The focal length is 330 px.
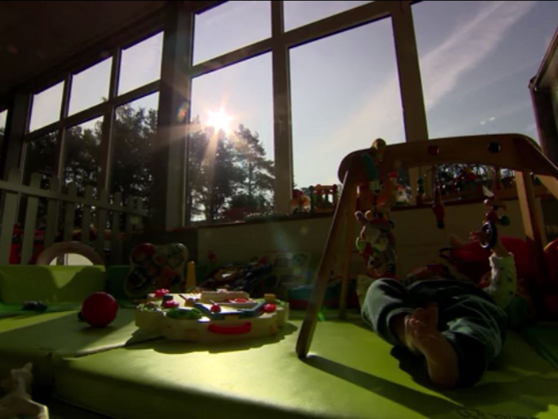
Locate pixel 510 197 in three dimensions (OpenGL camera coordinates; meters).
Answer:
(0.91, 0.05, -1.34)

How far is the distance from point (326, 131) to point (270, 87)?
1.80ft

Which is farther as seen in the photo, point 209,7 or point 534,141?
point 209,7

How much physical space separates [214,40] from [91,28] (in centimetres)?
133

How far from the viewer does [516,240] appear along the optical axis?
1.03 metres

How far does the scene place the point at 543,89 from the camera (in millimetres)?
1459

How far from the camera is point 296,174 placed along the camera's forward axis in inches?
82.4

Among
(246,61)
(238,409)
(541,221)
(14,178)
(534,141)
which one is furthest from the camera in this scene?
(246,61)

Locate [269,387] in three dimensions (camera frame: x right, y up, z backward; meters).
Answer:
(-0.01, -0.23, -0.43)

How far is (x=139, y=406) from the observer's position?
437 mm

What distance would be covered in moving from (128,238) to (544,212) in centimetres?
237

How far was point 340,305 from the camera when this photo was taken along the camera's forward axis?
103 cm

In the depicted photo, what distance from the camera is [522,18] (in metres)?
1.66

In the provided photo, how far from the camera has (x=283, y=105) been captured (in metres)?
2.18

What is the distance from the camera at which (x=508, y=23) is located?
169cm

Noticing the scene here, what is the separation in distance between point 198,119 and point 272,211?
1066mm

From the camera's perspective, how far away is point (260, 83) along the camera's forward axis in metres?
2.39

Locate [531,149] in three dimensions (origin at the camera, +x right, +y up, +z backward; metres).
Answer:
(0.49, 0.12, -0.66)

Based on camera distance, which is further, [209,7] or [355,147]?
[209,7]

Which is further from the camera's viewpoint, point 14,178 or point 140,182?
point 140,182

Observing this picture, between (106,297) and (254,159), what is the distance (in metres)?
1.52

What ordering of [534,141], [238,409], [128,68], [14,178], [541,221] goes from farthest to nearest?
[128,68], [14,178], [541,221], [534,141], [238,409]

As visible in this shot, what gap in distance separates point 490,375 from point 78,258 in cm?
249
